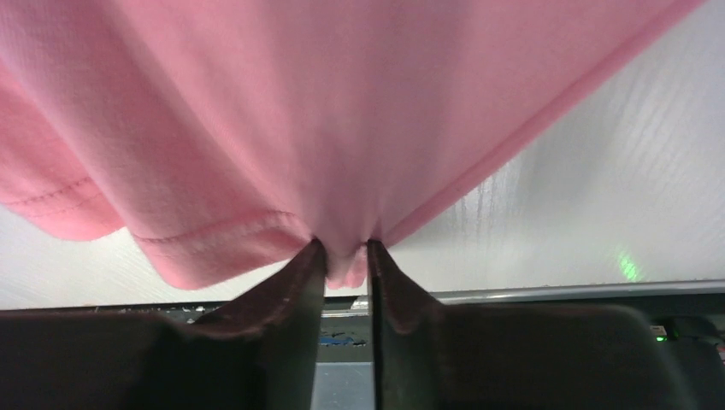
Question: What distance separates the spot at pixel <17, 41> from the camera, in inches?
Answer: The depth is 3.2 in.

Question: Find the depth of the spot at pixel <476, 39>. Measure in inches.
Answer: Somewhere near 3.1 in.

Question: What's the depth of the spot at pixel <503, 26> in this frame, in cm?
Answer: That's 7.5 cm.

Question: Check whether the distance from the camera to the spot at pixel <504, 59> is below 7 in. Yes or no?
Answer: yes

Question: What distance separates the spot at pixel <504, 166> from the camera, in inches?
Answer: It's about 4.2 in away.

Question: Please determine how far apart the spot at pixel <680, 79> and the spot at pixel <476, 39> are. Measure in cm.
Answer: About 4.9 cm.

